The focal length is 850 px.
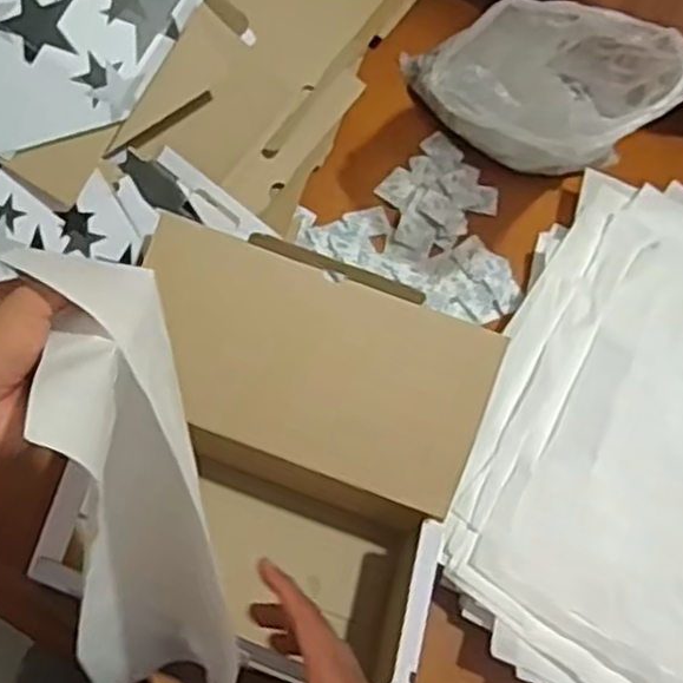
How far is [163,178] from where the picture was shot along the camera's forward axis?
28.04 inches

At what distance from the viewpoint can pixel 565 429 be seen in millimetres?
789

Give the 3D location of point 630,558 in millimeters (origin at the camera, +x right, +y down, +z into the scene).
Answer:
(225, 175, 764)

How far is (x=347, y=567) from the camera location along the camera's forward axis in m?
0.727

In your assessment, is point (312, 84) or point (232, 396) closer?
point (232, 396)

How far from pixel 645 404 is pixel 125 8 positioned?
1.823ft

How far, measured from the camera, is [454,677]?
737 mm

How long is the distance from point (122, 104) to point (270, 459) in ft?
0.980

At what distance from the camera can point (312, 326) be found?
659 mm

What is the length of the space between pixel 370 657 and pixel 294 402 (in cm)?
21.6

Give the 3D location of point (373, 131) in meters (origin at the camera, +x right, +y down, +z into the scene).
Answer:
(0.026, -0.210, 0.861)

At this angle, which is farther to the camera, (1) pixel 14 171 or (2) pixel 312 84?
(2) pixel 312 84

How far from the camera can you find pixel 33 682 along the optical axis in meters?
1.252

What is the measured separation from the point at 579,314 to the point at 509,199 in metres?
0.137

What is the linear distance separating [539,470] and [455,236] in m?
0.227

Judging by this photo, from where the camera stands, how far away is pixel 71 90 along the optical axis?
0.608 m

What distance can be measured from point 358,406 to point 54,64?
34.8 centimetres

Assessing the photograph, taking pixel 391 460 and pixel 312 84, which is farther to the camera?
pixel 312 84

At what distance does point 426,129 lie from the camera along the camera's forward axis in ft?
2.865

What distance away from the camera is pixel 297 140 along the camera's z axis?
792mm

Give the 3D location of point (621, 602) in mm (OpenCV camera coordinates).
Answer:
(211, 205, 740)
